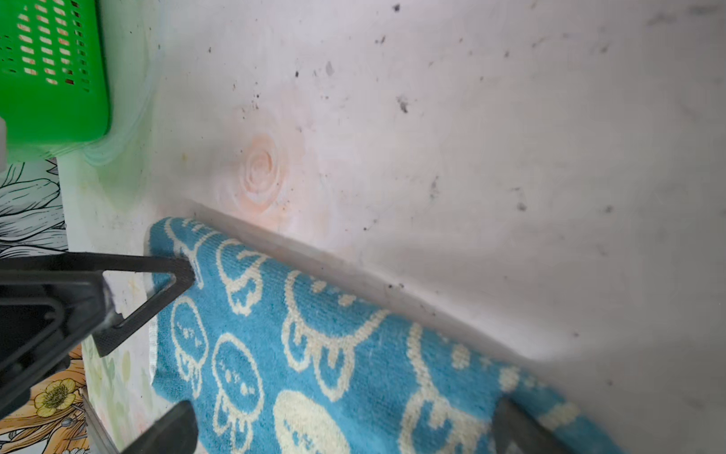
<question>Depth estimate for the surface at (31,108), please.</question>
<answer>In this image, the depth of the surface at (31,108) is roughly 0.231 m.</answer>
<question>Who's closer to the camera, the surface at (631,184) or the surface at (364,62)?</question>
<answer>Weighing the surface at (631,184) against the surface at (364,62) for camera distance, the nearer is the surface at (631,184).</answer>
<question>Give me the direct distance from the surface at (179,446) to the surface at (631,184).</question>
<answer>The surface at (631,184) lies at a distance from the surface at (179,446) of about 0.134 m.</answer>
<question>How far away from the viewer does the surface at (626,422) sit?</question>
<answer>From the viewpoint of this photo, the surface at (626,422) is 0.081 m away.</answer>
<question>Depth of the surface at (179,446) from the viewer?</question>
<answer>Looking through the camera, the surface at (179,446) is about 0.078 m away.</answer>
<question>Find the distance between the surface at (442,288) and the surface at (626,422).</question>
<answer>The real-world distance between the surface at (442,288) and the surface at (626,422) is approximately 0.056 m.</answer>
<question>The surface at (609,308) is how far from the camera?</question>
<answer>The surface at (609,308) lies at roughly 0.082 m from the camera.</answer>
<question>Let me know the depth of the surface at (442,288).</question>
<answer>The surface at (442,288) is at a depth of 0.107 m.</answer>
